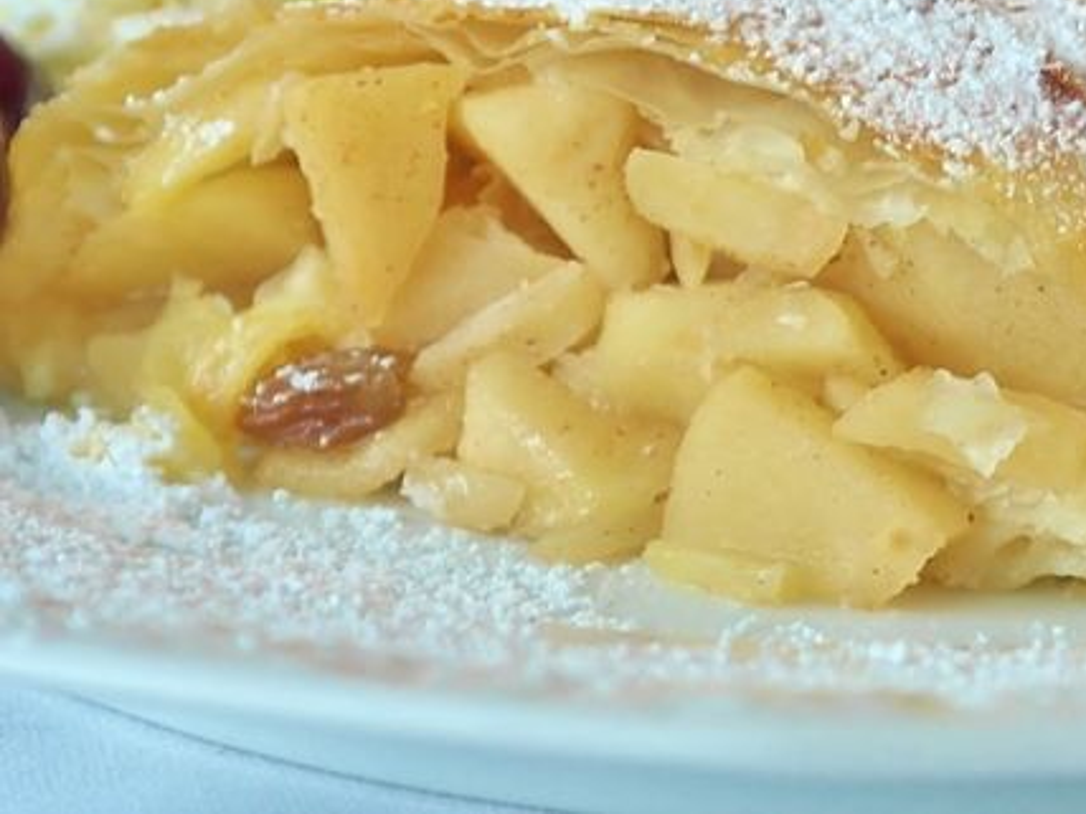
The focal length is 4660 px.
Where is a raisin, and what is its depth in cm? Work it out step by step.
Position in the image: (326, 399)
Edge pixels: (239, 422), (407, 379)
Size in pixels = sqrt((407 - 239)^2 + (422 - 379)^2) = 173 px
Real size: about 1.1 cm
Distance = focal length * real size / size in pixels = 4660 * 1.1 / 173 = 29.6 cm
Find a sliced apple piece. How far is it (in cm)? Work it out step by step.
Position in the image: (724, 338)
Edge pixels: (564, 371), (876, 330)
Size in pixels = sqrt((876 - 564)^2 + (371 - 330)^2) = 315 px
Real size: about 2.0 cm
Distance = focal length * real size / size in pixels = 4660 * 2.0 / 315 = 29.6 cm
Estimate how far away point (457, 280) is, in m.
0.307
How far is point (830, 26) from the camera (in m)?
0.301
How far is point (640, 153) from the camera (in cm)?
30.2
